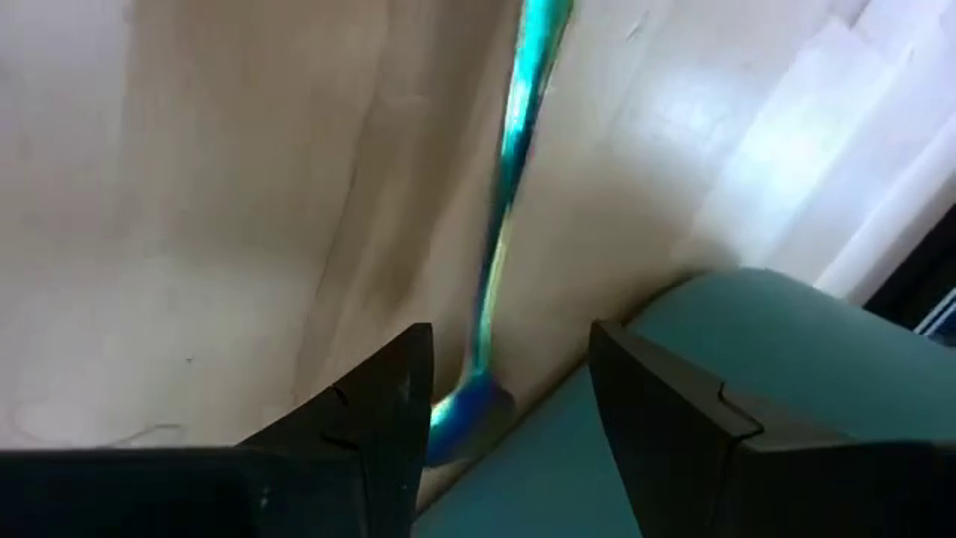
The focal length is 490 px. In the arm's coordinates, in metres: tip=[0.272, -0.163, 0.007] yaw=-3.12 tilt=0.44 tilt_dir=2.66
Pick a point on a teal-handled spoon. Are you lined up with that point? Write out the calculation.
Teal-handled spoon: pixel (508, 196)
Spot straight below the gripper: (482, 297)
Error right in the image ≈ 0.006 m
Error up in the image ≈ 0.028 m
Image right, in the arm's axes = (cos(yaw), sin(yaw)) = (cos(-3.12), sin(-3.12)) = (-1.000, -0.022)
Image up, in the arm's axes = (-sin(yaw), cos(yaw)) = (0.022, -1.000)
Move = error right × image right + error up × image up = 0.006 × (-1.000, -0.022) + 0.028 × (0.022, -1.000) = (-0.005, -0.028) m
Target = tip + move = (0.272, -0.163) + (-0.005, -0.028) = (0.267, -0.191) m
Length of the move = √((-0.005)² + (-0.028)²) = 0.028 m
Lined up (within 0.02 m)? 0.028 ≥ 0.02, so no
